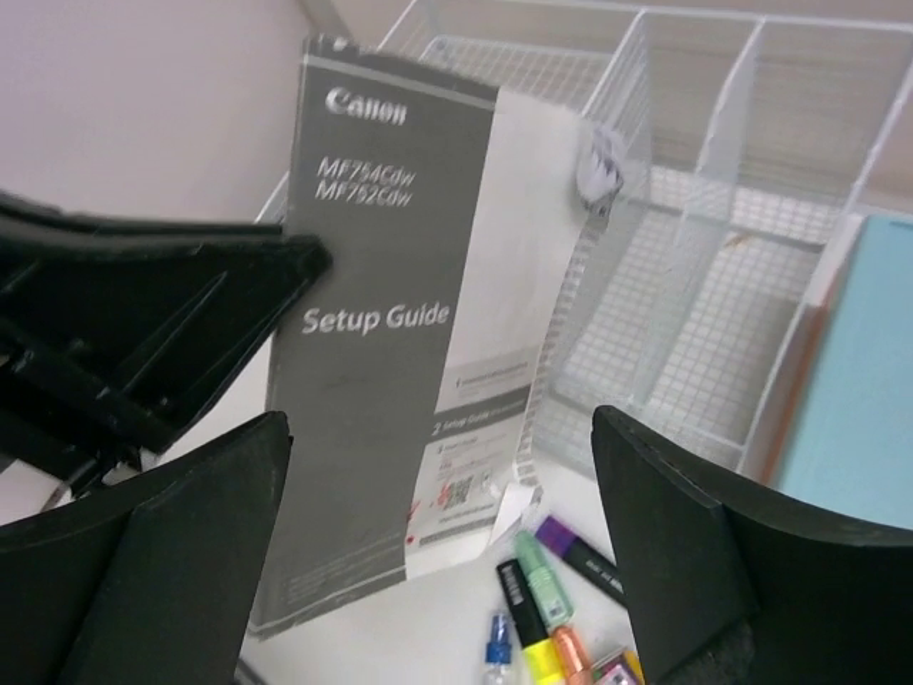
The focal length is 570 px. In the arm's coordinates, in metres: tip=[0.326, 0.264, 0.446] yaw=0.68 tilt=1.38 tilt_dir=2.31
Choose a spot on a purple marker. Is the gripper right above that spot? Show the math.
Purple marker: at (552, 534)
Where the gripper would land: (602, 583)
Gap right in the image ~ -0.037 m
Gap up in the image ~ 0.042 m
Image right, in the arm's axes = (cos(yaw), sin(yaw)) = (cos(0.68), sin(0.68)) = (0.778, 0.629)
Image up, in the arm's axes = (-sin(yaw), cos(yaw)) = (-0.629, 0.778)
Move = gap right * image right + gap up * image up = -0.037 * (0.778, 0.629) + 0.042 * (-0.629, 0.778) = (-0.055, 0.009) m
Goal = tip + move = (0.326, 0.264) + (-0.055, 0.009) = (0.271, 0.273) m
Length of the move = sqrt((-0.055)**2 + 0.009**2) = 0.056 m
Lined up (within 0.02 m)? 0.056 >= 0.02, so no
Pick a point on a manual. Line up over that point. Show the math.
Manual: at (432, 177)
Where the gripper would land: (602, 583)
Gap right in the image ~ -0.010 m
Gap up in the image ~ 0.108 m
Image right, in the arm's axes = (cos(yaw), sin(yaw)) = (cos(0.68), sin(0.68)) = (0.778, 0.629)
Image up, in the arm's axes = (-sin(yaw), cos(yaw)) = (-0.629, 0.778)
Move = gap right * image right + gap up * image up = -0.010 * (0.778, 0.629) + 0.108 * (-0.629, 0.778) = (-0.076, 0.078) m
Goal = tip + move = (0.326, 0.264) + (-0.076, 0.078) = (0.250, 0.342) m
Length of the move = sqrt((-0.076)**2 + 0.078**2) = 0.109 m
Lined up to begin with (within 0.02 m)? 0.109 >= 0.02, so no
